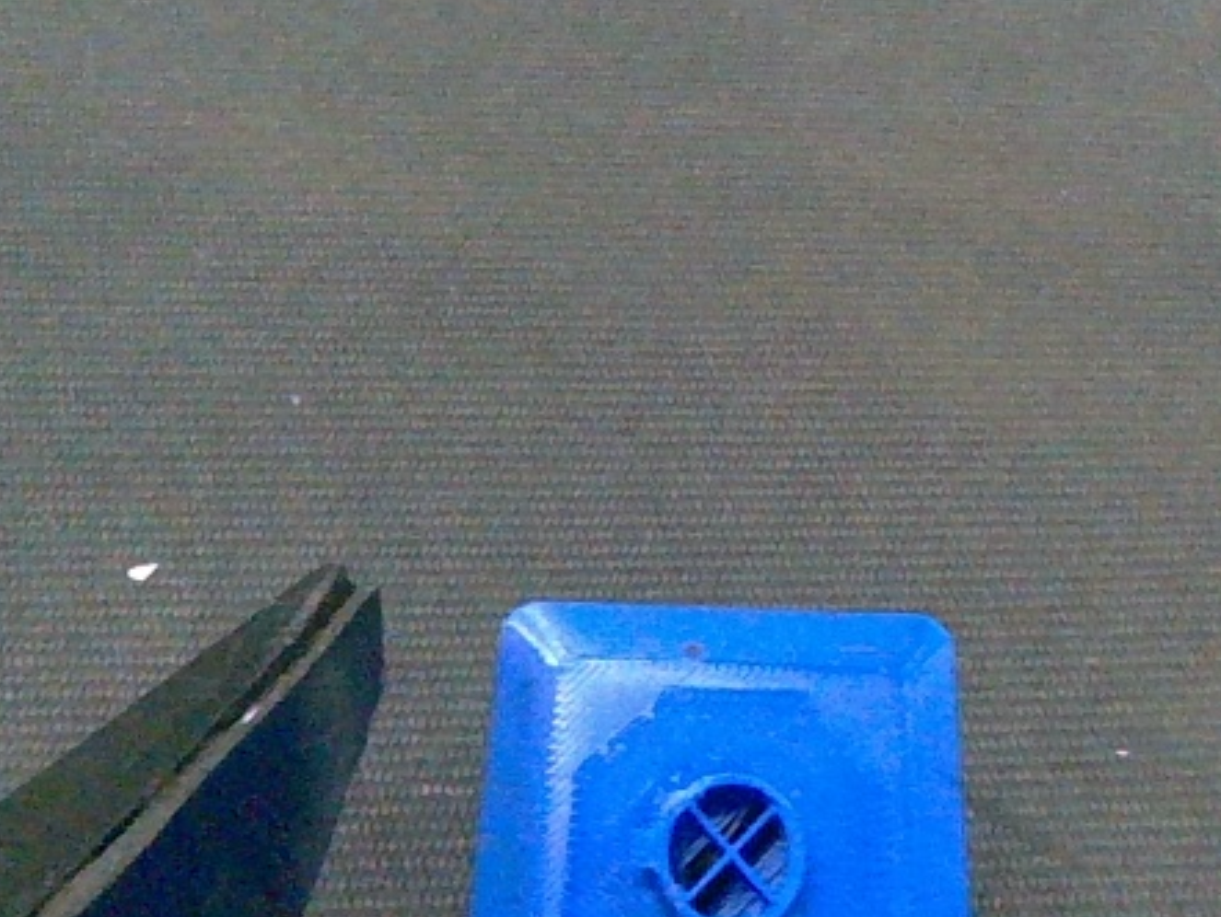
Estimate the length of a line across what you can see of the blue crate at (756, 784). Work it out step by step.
Actual size: about 4.4 cm
Edges: (487, 784), (959, 784)
Size in pixels = 959 - 487 = 472 px
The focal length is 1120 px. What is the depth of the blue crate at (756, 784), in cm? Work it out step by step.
Distance = focal length * actual size / size in pixels = 1120 * 4.4 / 472 = 10.4 cm
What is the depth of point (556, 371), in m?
0.194
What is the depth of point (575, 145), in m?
0.218
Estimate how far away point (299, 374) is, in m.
0.190
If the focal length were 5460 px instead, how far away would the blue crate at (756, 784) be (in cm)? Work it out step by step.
Distance = focal length * actual size / size in pixels = 5460 * 4.4 / 472 = 50.9 cm
